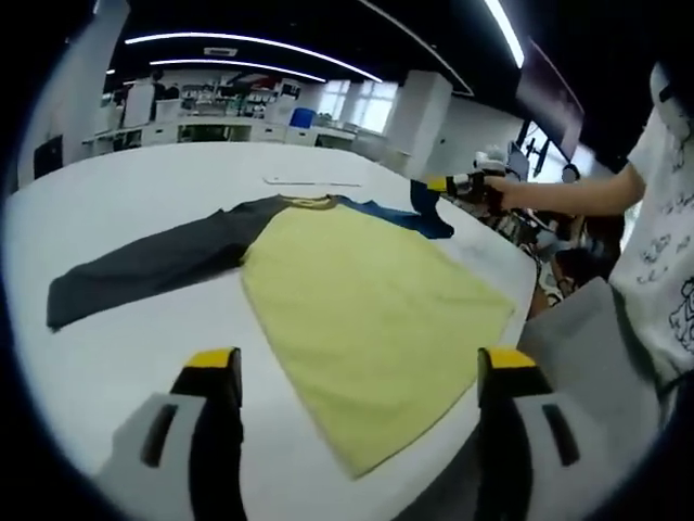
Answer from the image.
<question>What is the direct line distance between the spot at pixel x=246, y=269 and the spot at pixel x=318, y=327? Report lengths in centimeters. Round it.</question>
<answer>11cm</answer>
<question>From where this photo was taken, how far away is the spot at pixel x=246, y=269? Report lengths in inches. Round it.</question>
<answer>10in</answer>
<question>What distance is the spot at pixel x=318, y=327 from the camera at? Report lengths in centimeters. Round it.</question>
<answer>21cm</answer>
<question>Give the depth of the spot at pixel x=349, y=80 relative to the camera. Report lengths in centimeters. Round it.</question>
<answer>555cm</answer>
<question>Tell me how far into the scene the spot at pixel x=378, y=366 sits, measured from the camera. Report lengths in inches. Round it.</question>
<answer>8in</answer>
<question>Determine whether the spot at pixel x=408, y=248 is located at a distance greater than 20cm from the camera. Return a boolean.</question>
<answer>True</answer>
